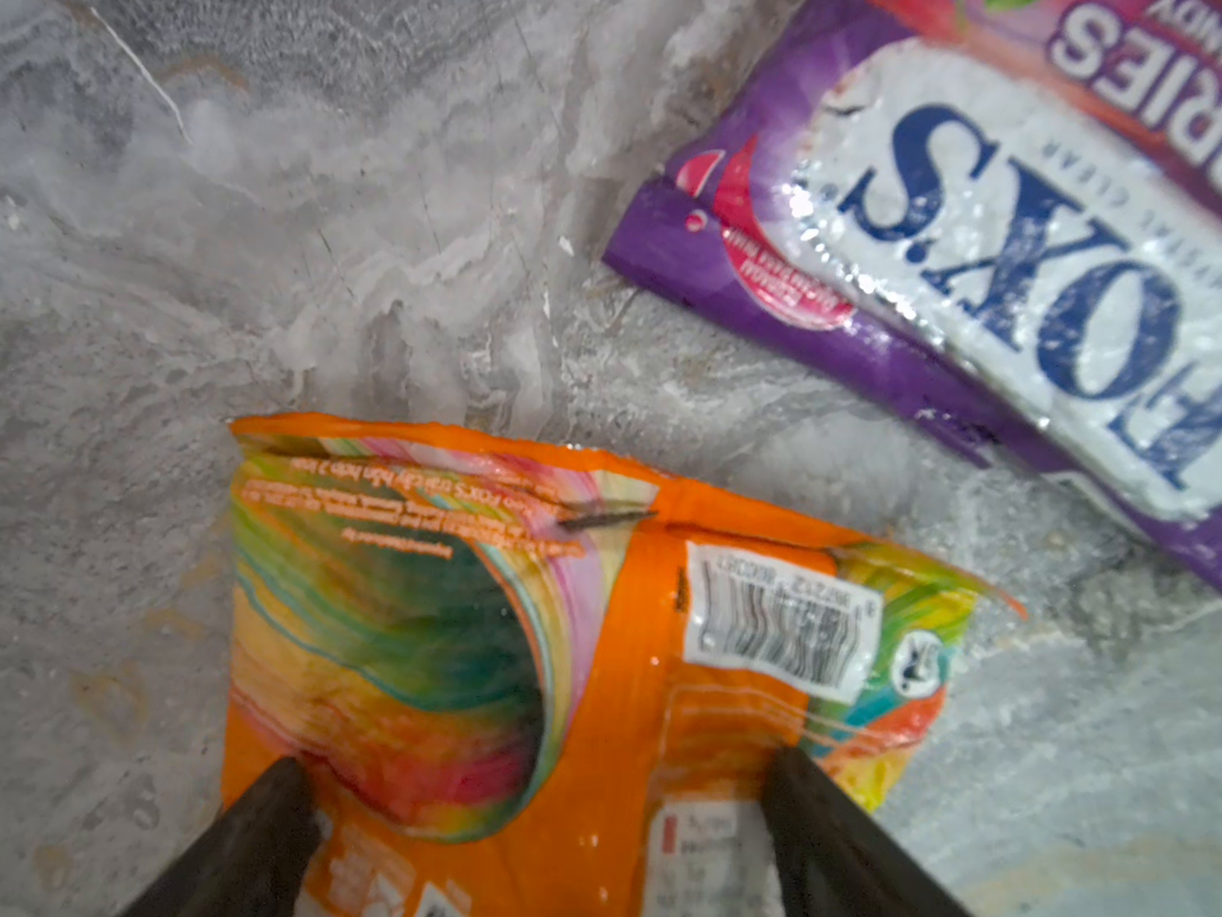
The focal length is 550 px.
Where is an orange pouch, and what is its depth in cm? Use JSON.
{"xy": [582, 667], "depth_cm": 8.1}
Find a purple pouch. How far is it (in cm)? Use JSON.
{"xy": [1042, 256], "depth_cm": 8.6}
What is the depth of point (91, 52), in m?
0.11
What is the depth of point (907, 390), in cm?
10.4
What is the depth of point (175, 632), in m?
0.11
